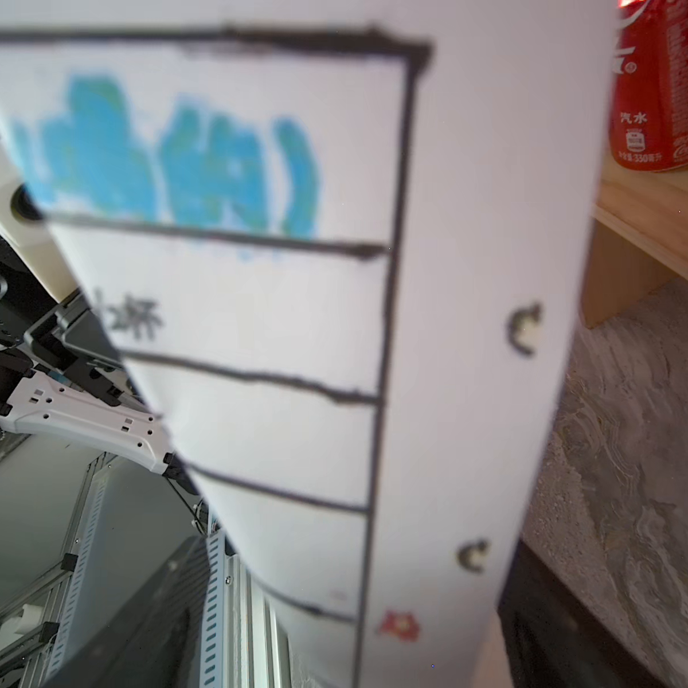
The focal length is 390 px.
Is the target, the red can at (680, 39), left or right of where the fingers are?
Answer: right
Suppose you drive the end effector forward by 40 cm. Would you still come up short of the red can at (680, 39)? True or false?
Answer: False.
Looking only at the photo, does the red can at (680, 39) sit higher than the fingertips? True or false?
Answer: True.
